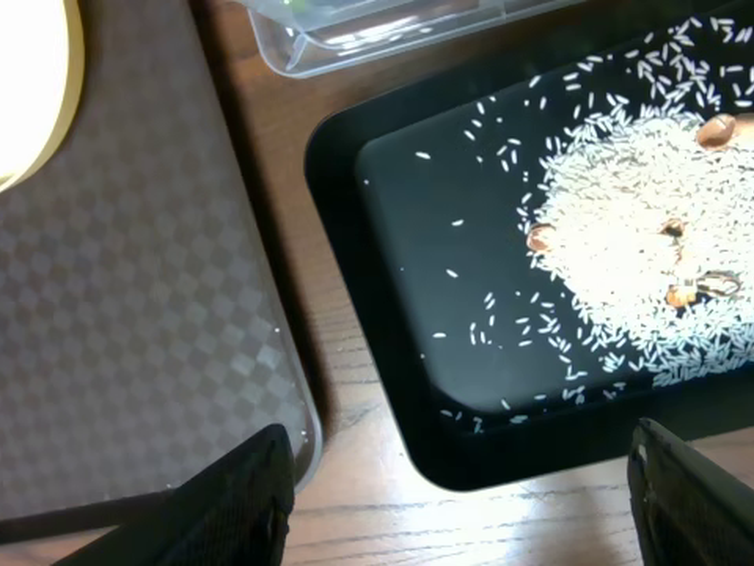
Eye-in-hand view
Please estimate the fingertips' distance from the rice-strewn black tray at 498,426. Reply in plain English.
Answer:
Distance is 18.9cm.
